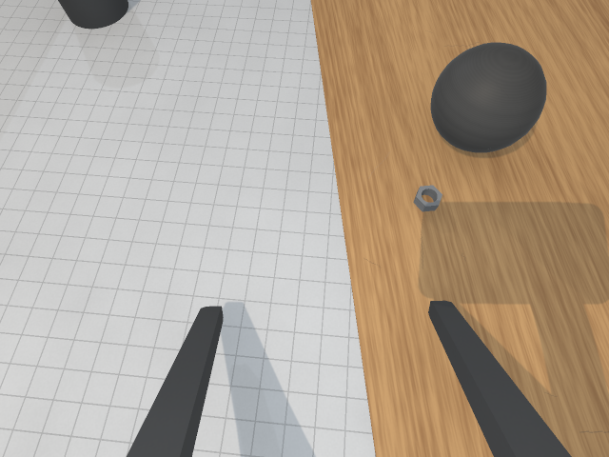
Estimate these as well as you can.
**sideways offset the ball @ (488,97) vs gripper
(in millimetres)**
60 mm to the right

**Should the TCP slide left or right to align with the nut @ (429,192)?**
right

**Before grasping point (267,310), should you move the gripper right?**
no

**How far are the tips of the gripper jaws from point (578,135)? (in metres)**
0.145 m

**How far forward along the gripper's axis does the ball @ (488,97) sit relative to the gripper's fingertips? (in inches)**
1.5 in

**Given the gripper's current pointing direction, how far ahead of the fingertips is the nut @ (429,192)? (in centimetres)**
4.3 cm

